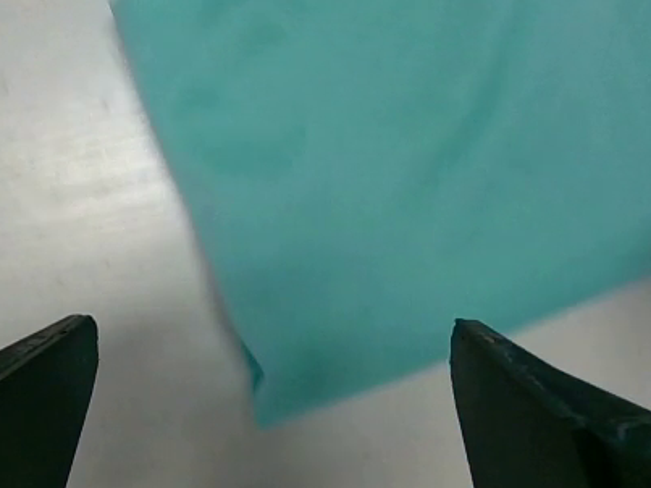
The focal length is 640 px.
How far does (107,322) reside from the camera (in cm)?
23.3

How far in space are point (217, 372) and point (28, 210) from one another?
0.092 meters

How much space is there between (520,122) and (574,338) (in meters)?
0.097

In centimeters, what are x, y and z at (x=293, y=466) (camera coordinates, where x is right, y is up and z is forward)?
(-1.3, -8.9, 25.1)

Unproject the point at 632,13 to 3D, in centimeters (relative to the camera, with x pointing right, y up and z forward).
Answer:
(13.3, 10.0, 28.3)

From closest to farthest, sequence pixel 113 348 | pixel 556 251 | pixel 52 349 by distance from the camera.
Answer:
pixel 52 349 < pixel 113 348 < pixel 556 251

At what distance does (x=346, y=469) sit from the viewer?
0.841 ft

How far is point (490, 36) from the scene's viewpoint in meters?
0.267

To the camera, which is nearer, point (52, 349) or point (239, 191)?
point (52, 349)

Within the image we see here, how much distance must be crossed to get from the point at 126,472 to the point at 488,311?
0.153 m

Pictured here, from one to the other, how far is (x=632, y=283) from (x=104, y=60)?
240 millimetres

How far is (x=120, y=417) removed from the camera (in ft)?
0.768

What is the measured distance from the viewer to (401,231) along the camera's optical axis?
0.248 meters

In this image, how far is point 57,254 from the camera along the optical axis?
22.8cm

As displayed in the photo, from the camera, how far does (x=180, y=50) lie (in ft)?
0.777

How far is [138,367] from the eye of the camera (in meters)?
0.235

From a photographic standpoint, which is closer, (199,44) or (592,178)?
(199,44)

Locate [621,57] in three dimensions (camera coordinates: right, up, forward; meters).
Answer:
(0.126, 0.080, 0.279)

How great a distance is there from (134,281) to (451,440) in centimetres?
14.6

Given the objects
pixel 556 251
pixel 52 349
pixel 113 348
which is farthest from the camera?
pixel 556 251

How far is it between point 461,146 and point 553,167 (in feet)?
0.129

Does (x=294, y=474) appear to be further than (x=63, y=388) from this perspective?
Yes

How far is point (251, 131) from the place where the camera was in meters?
0.243
